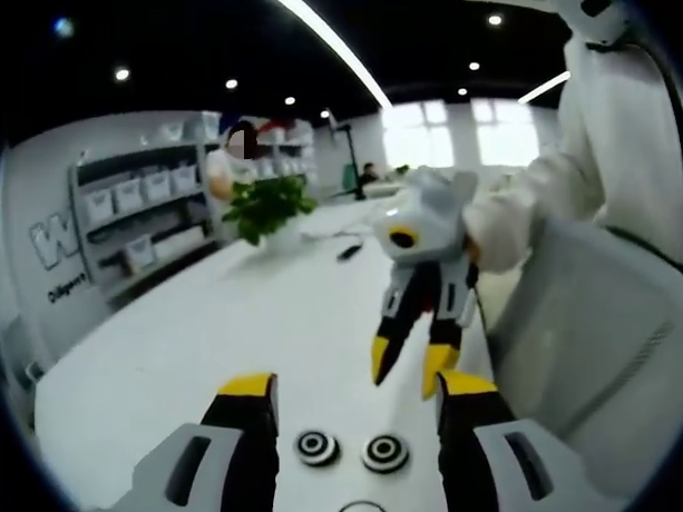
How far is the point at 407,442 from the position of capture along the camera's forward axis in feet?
0.558

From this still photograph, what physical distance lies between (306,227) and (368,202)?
0.731m

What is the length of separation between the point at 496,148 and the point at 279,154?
4.291 meters

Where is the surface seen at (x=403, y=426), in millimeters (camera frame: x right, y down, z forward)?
(62, 174, 189)

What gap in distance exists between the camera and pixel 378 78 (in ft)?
11.660

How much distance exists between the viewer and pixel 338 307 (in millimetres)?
446

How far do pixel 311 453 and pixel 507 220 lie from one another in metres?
0.322

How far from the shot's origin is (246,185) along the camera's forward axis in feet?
2.626

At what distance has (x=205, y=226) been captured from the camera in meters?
2.560

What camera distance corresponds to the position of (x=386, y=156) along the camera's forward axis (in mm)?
4811

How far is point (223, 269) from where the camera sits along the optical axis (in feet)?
2.762

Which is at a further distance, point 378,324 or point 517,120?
point 517,120

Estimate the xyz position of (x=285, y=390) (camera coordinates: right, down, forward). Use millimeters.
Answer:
(-74, 173, 266)

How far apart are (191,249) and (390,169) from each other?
4.190 metres

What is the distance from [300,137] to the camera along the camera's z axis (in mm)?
4176

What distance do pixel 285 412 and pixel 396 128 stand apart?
17.664ft

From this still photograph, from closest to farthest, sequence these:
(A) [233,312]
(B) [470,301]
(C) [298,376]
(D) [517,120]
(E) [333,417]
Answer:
(B) [470,301] < (E) [333,417] < (C) [298,376] < (A) [233,312] < (D) [517,120]

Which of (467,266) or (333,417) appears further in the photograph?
(333,417)

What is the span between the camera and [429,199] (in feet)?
0.608

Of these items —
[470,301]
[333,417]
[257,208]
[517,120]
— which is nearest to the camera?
[470,301]

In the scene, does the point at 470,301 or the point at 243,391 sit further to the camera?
the point at 470,301

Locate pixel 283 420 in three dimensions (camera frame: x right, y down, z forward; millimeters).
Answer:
(-69, 188, 219)

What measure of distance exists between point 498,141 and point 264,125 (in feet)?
15.262
